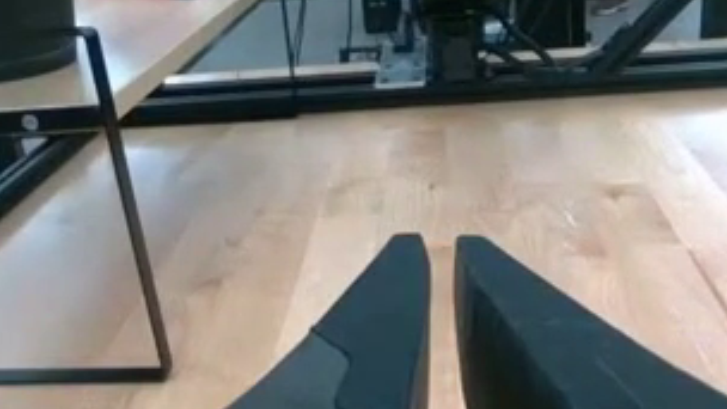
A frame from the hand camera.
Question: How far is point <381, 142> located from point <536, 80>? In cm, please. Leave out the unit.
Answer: 17.9

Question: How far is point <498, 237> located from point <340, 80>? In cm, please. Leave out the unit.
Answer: 35.8

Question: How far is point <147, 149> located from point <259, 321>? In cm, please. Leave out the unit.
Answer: 33.4

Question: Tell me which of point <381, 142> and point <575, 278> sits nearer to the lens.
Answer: point <575, 278>

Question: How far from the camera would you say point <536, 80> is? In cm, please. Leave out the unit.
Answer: 74.2

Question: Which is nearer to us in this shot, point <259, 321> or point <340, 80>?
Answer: point <259, 321>

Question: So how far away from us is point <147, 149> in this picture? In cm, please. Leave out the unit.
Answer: 72.1

